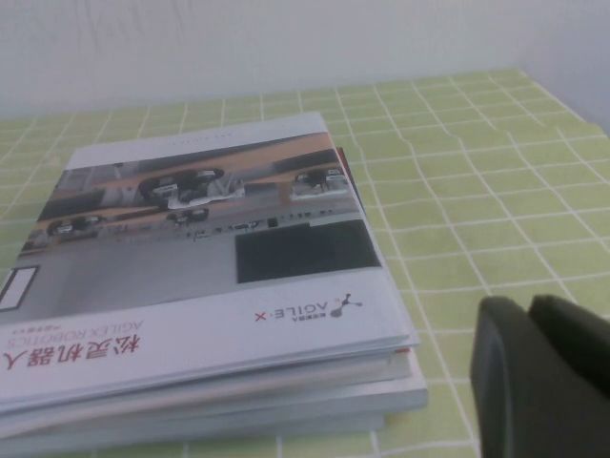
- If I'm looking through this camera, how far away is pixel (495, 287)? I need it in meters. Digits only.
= 0.380
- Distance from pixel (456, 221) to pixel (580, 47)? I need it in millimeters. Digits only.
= 414
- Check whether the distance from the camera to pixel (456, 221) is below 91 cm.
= Yes
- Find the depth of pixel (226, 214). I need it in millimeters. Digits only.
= 371
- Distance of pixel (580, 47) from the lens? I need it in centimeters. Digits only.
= 71.8
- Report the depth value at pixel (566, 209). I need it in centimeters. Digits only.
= 45.1
